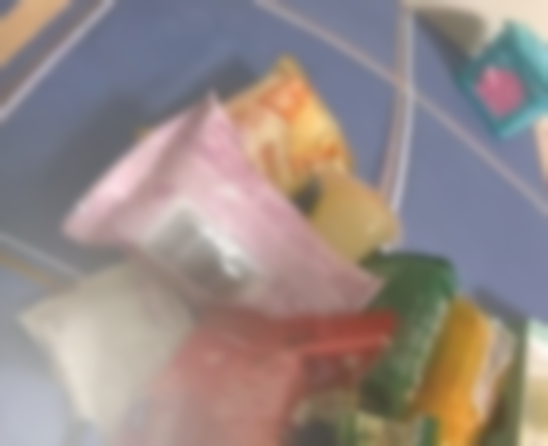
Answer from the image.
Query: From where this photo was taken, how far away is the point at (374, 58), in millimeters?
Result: 312 mm.
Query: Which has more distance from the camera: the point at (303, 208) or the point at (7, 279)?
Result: The point at (303, 208).
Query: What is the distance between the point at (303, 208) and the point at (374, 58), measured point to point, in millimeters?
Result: 174 mm.
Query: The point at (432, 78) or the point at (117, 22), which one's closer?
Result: The point at (117, 22).
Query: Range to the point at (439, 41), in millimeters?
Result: 394 mm.
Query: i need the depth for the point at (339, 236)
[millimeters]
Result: 191 mm.
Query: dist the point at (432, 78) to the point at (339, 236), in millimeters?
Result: 228 mm.
